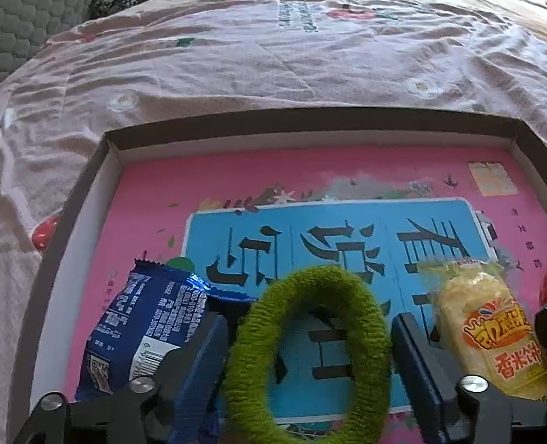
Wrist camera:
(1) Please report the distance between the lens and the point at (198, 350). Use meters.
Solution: The depth is 0.093 m.
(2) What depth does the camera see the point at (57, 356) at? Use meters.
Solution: I'd estimate 0.133 m.
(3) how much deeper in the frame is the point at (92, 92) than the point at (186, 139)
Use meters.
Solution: 0.091 m.
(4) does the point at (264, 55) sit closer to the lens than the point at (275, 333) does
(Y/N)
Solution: N
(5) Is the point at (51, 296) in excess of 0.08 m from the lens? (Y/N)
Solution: Y
